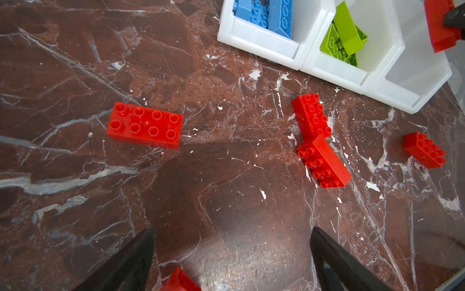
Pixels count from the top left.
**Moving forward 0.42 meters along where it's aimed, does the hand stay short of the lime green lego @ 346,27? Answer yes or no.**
No

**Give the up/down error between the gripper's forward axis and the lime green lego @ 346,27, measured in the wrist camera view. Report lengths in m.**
Moving 0.123 meters up aligns it.

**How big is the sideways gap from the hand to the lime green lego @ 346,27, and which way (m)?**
0.167 meters right.

